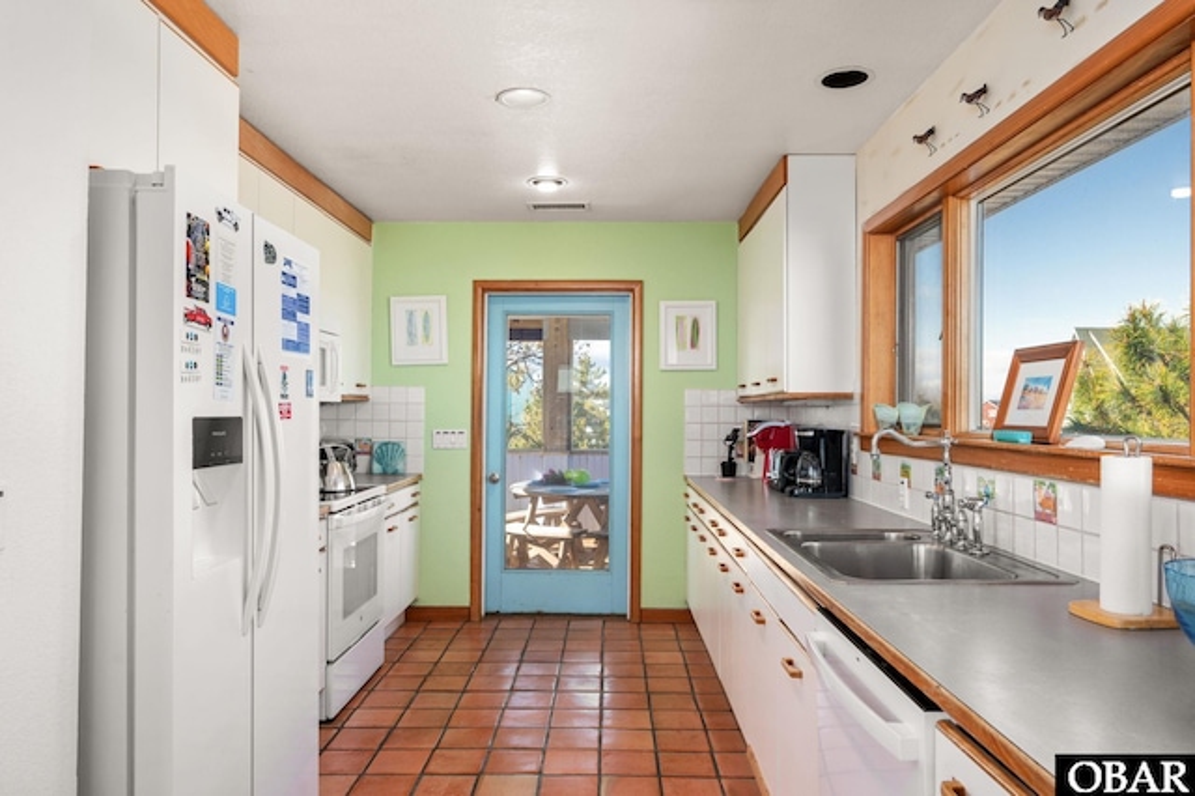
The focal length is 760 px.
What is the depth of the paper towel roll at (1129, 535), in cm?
140.4
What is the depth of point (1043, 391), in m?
1.980
